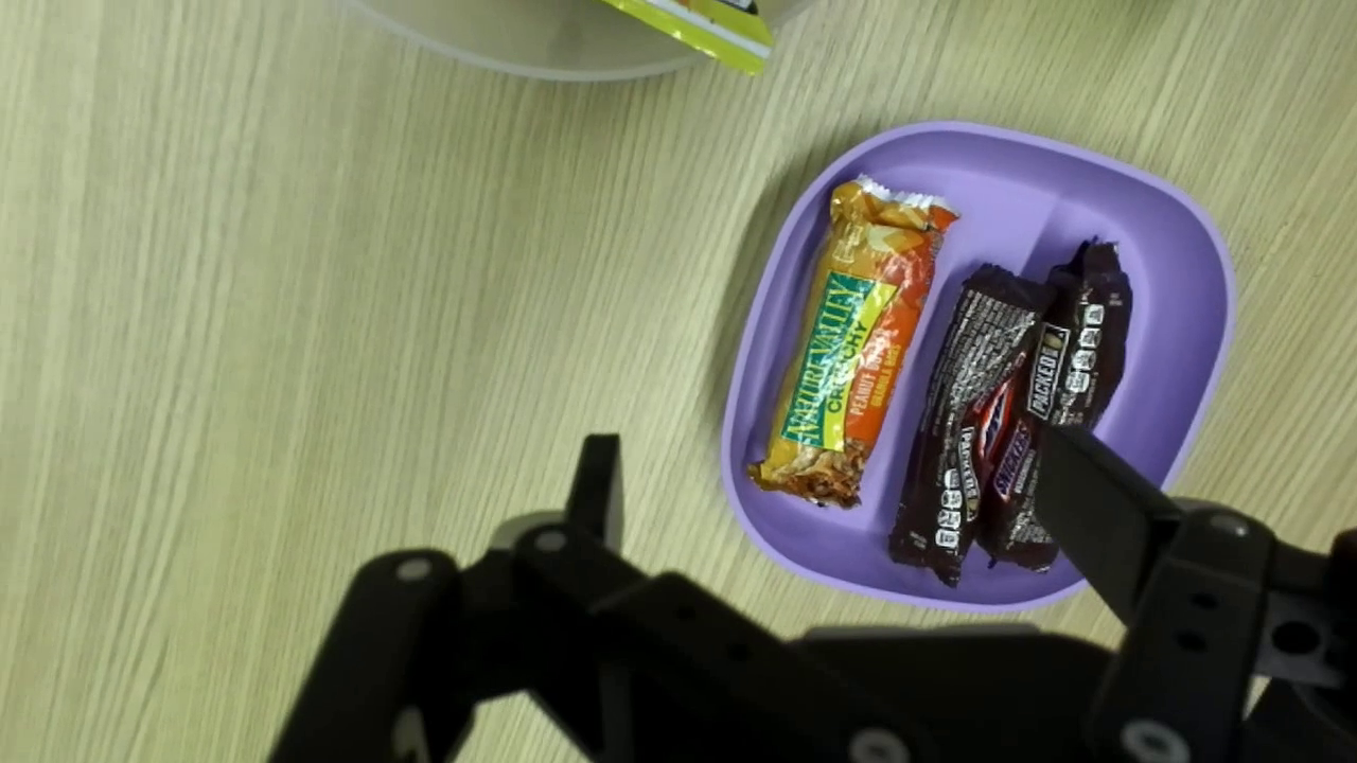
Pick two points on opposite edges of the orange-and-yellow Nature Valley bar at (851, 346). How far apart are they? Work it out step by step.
Physical size ~ 12.2 cm
Edge pixels: (805, 499), (897, 196)
Size in pixels = sqrt((897 - 805)**2 + (499 - 196)**2) = 317 px
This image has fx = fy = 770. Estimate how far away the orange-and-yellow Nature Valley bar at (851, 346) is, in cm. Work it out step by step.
Depth = focal length * physical size / size in pixels = 770 * 12.2 / 317 = 29.6 cm
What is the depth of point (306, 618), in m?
0.333
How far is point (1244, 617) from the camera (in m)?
0.086
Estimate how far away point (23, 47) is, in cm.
26.1
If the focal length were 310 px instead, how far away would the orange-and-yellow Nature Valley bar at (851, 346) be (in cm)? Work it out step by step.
Depth = focal length * physical size / size in pixels = 310 * 12.2 / 317 = 11.9 cm
